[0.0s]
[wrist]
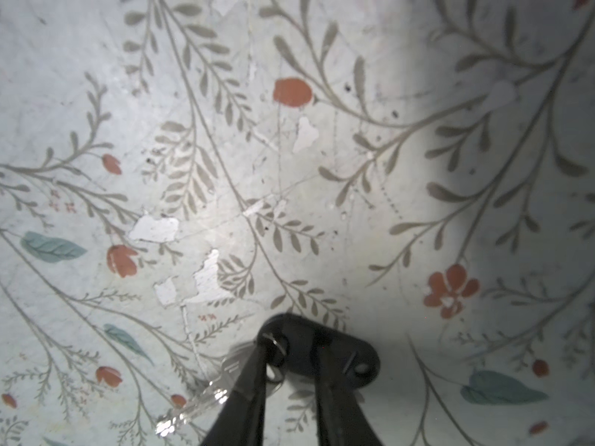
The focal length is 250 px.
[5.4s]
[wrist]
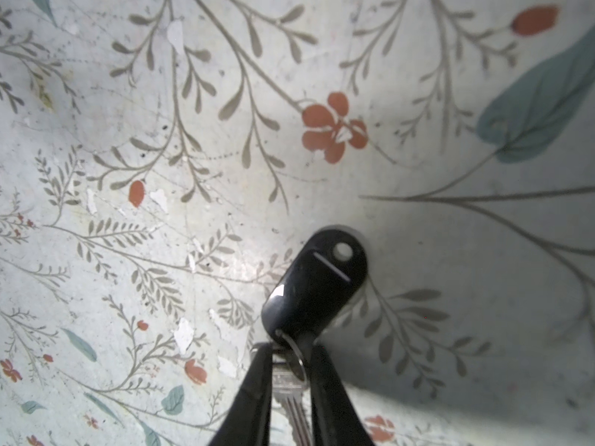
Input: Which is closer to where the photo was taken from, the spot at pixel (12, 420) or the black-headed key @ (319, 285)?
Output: The black-headed key @ (319, 285) sits closer.
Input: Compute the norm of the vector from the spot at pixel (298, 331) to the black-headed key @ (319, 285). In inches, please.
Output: 0.8 inches or so.
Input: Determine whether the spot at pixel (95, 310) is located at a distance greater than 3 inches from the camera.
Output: yes
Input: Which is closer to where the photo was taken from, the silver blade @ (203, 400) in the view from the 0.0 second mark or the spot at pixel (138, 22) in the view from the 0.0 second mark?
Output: The spot at pixel (138, 22) in the view from the 0.0 second mark is closest.
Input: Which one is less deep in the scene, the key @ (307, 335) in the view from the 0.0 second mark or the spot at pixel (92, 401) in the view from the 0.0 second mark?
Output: The key @ (307, 335) in the view from the 0.0 second mark is in front.
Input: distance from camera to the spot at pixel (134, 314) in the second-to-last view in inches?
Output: About 3.8 inches from the camera.
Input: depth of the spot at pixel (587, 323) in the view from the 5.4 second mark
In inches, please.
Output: 2.8 inches, roughly.
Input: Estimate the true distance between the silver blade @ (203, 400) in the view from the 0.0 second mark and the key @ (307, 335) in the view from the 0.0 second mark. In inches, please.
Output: My estimate is 2.3 inches.
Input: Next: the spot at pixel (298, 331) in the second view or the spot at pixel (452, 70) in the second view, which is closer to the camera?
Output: The spot at pixel (452, 70) in the second view is in front.
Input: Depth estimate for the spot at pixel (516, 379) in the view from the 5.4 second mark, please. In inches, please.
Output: Roughly 3.1 inches.
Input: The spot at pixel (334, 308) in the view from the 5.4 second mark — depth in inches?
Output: 3.4 inches.
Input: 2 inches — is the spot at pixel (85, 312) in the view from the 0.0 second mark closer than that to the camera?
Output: no
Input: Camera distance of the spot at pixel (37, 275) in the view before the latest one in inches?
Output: It's roughly 3.7 inches from the lens.
